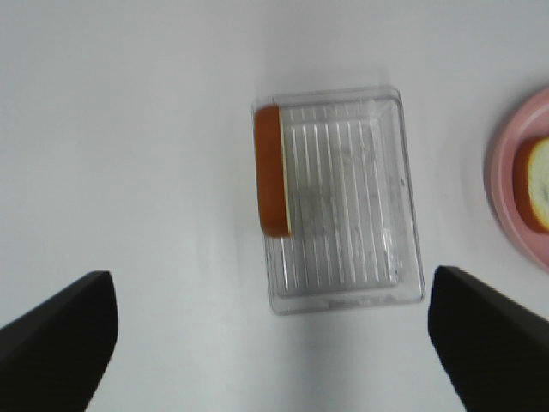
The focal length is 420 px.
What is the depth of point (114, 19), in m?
0.430
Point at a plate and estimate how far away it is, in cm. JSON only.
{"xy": [528, 124], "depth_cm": 41.7}
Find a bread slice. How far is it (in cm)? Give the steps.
Position in the image: (530, 169)
Edge pixels: (530, 139), (530, 227)
Apparent size = 227 - 139 = 88 px
True size ≈ 8.4 cm
Depth = focal length * true size / apparent size = 420 * 8.4 / 88 = 40.1 cm
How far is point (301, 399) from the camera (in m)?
0.398
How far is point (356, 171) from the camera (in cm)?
42.0
